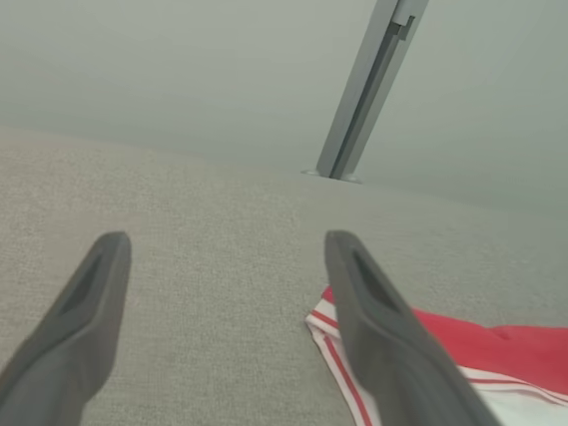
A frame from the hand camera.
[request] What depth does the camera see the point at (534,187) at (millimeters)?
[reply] 889 mm.
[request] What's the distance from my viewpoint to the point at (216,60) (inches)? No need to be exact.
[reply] 27 in.
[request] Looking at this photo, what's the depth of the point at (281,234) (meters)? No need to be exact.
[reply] 0.37 m.
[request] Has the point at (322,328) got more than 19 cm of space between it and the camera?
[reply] Yep.
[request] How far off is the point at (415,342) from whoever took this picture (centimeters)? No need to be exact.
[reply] 8 cm.
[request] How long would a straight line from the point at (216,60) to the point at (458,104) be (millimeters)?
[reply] 380 mm.
